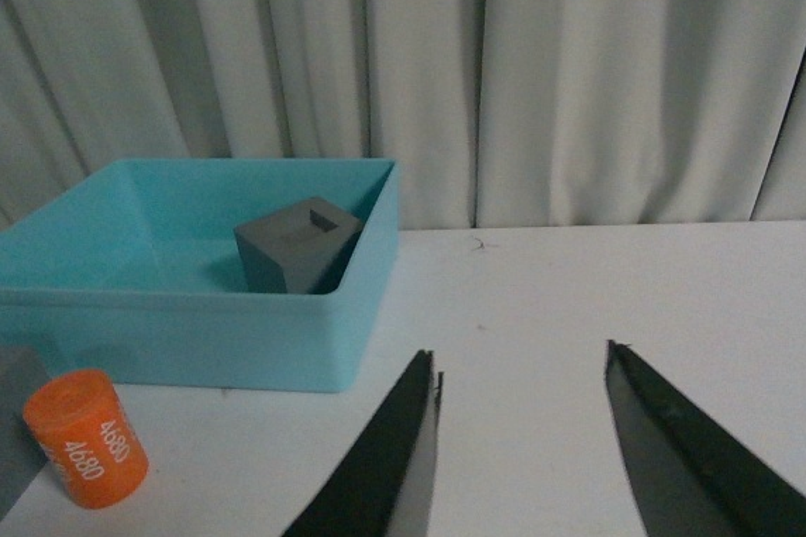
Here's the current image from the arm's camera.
What forward distance along the approach axis separates the fingertips from the orange cylinder at (73, 416)? -> 15.4 cm from the fingertips.
I'm trying to aim at the orange cylinder at (73, 416) — tell me the sideways and up/down shift. -> Translate 23.2 cm left and 18.9 cm down.
I need the approach-axis distance from the fingertips to the recessed cube at (296, 248). -> About 33.2 cm along the axis.
Would the gripper have to move left or right to meet the recessed cube at (296, 248)? -> Left, as far as I can tell.
